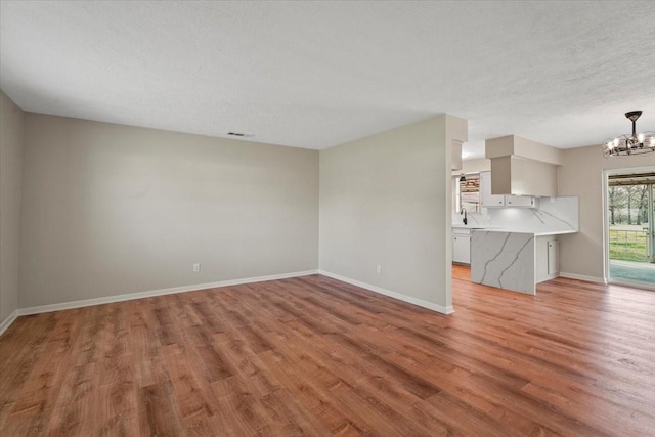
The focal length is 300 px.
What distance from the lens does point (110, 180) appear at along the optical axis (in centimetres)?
427

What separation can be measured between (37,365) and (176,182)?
2905mm

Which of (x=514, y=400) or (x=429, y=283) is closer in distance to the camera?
(x=514, y=400)

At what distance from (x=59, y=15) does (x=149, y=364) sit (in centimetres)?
264

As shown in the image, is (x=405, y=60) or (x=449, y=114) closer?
(x=405, y=60)

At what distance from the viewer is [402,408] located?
1.95 m

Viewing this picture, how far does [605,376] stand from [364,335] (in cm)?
197

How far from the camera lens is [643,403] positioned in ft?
6.64

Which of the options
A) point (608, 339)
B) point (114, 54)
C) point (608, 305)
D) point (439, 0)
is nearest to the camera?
point (439, 0)

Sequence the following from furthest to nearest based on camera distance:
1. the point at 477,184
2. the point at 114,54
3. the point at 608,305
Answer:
the point at 477,184 → the point at 608,305 → the point at 114,54

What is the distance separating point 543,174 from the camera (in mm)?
5785

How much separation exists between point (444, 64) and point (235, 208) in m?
3.99

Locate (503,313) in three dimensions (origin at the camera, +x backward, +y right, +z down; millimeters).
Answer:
(-3801, 2242, 1216)

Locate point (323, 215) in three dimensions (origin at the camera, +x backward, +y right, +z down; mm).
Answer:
(-6199, -75, -64)

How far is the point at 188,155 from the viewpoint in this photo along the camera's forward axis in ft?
16.0

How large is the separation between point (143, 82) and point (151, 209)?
2.21 metres

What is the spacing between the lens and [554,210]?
242 inches

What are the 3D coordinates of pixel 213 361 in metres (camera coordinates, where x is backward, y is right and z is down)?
(-2.58, -0.99, 1.24)

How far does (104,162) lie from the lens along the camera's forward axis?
13.9 feet

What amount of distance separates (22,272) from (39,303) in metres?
0.44

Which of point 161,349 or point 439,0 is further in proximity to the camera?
point 161,349

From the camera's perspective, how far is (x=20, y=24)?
200 cm

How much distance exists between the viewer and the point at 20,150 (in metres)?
3.70
